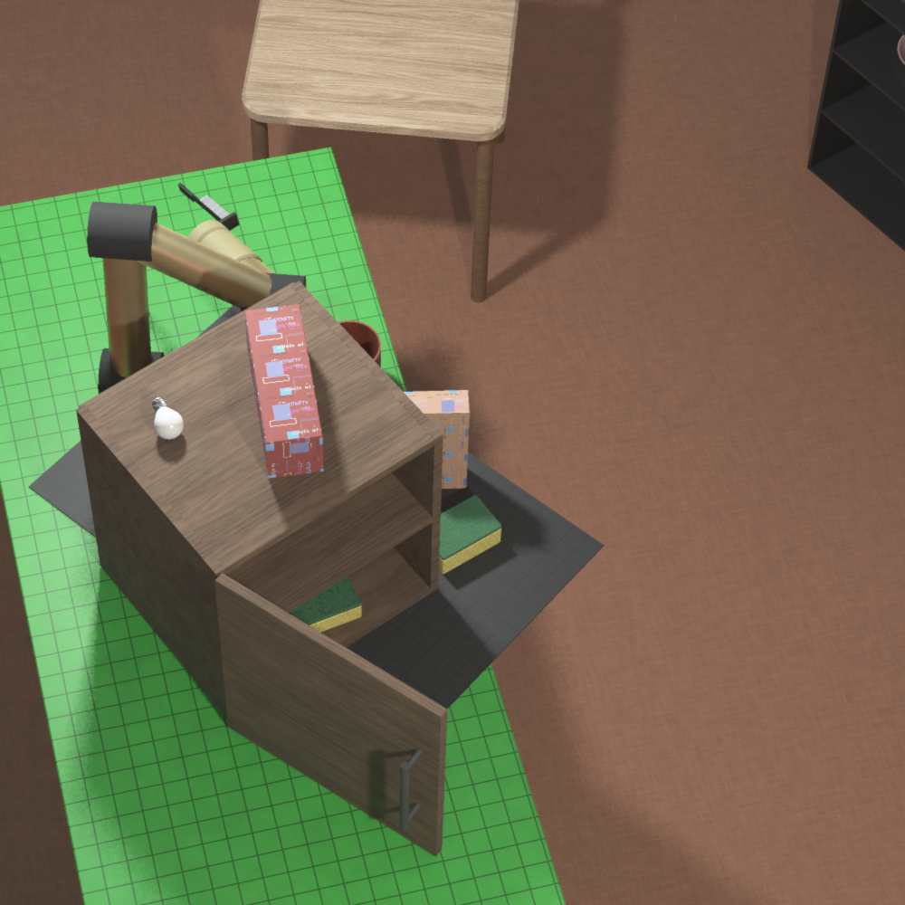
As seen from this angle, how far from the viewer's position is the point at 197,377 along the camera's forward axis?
135.36 inches

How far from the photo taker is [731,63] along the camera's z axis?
5199mm

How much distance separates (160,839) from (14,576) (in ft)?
3.700

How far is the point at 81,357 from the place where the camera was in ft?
12.816

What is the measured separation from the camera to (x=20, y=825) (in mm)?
4233

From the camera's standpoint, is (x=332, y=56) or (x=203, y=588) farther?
(x=332, y=56)

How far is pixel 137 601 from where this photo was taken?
3.635 meters

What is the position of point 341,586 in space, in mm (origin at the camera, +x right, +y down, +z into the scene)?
(-148, 179, 3631)

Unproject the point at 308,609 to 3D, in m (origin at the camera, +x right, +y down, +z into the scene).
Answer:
(-0.192, 0.208, 3.609)

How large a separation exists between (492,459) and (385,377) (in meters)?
1.225

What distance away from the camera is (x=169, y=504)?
3325mm

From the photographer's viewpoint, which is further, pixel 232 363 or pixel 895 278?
pixel 895 278

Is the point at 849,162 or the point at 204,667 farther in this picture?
the point at 849,162

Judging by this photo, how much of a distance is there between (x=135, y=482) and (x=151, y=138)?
5.982ft

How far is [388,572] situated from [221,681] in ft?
1.030

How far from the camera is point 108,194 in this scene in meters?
4.084

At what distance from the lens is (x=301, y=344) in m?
3.377
